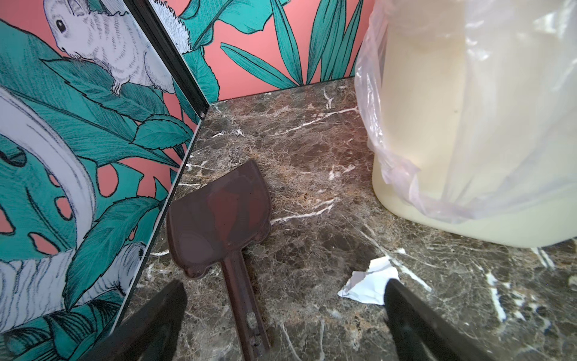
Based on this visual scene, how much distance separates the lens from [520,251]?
0.682 feet

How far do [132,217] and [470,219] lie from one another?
0.44 m

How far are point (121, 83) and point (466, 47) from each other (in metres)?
0.46

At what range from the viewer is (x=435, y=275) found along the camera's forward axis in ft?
0.70

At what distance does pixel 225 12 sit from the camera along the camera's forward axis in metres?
0.40

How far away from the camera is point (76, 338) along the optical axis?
0.873 ft

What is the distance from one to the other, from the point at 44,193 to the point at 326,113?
1.394 ft

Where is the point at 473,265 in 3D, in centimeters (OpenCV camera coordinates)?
(19.9, 8.9, 21.0)

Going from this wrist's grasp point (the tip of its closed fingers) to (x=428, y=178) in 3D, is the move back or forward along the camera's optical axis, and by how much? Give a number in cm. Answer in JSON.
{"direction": "forward", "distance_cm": 5.6}

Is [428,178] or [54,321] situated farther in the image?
[54,321]

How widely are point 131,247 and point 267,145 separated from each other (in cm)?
28.9

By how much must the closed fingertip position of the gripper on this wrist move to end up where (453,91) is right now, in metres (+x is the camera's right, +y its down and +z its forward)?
(0.091, -0.092, 0.012)

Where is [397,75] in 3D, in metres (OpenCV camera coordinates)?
(0.079, -0.063, 0.138)

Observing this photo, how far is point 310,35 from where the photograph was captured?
16.58 inches

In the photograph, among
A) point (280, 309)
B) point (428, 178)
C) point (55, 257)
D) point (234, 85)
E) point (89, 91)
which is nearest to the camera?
point (428, 178)

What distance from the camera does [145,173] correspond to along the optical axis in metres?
0.38

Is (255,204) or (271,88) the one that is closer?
(255,204)

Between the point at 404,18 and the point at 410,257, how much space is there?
21.8cm

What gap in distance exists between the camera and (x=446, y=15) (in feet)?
0.28

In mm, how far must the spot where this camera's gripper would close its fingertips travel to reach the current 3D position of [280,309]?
165

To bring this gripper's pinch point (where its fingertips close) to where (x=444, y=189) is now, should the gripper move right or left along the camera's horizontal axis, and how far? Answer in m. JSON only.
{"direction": "right", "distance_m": 0.107}

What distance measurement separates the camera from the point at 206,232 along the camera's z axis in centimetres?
30.2

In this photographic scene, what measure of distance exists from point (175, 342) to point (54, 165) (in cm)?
30.8

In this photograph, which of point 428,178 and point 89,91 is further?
point 89,91

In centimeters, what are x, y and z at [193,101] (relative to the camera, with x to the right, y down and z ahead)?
(-23.0, -17.6, 52.3)

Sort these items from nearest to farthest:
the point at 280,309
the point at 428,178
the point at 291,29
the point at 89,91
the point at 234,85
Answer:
the point at 428,178, the point at 280,309, the point at 89,91, the point at 291,29, the point at 234,85

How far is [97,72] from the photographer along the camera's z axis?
1.037 feet
